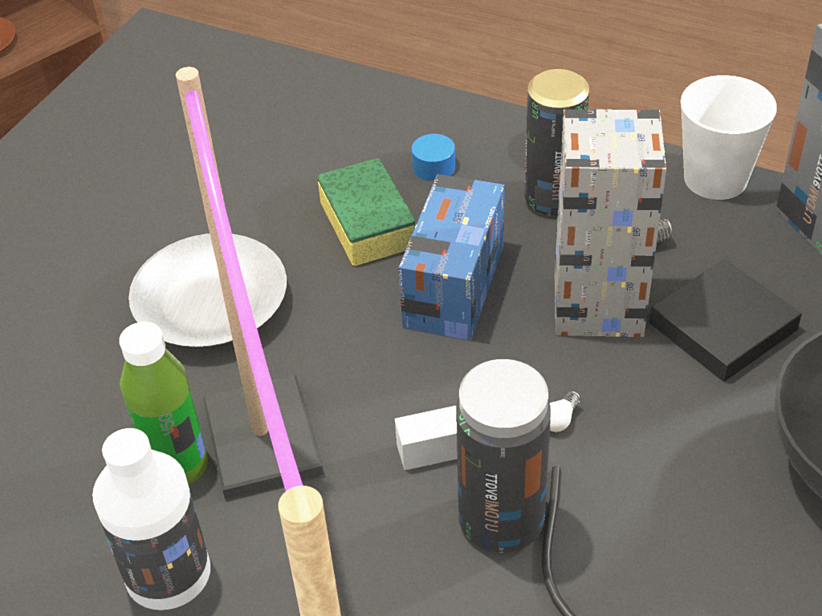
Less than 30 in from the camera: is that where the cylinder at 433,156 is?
No.

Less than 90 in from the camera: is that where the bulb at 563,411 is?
Yes.

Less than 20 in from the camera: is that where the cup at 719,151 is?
No.

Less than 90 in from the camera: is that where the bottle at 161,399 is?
Yes.

